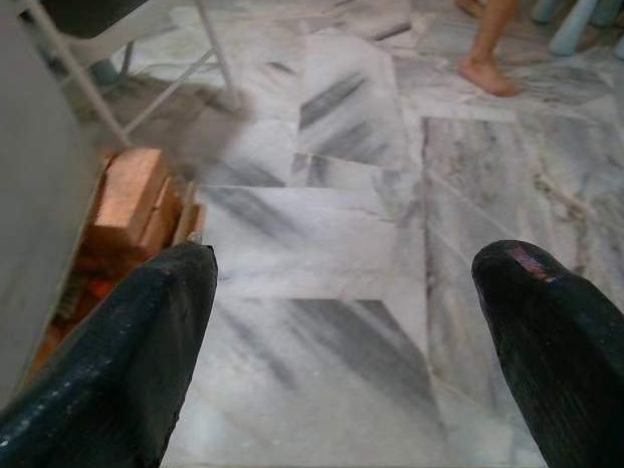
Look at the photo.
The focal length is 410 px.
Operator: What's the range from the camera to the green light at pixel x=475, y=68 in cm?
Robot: This photo doesn't show any green light.
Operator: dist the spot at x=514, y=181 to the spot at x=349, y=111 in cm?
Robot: A straight line from the spot at x=514, y=181 to the spot at x=349, y=111 would be 52.1 cm long.
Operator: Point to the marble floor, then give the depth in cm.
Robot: x=324, y=247, 96.0 cm
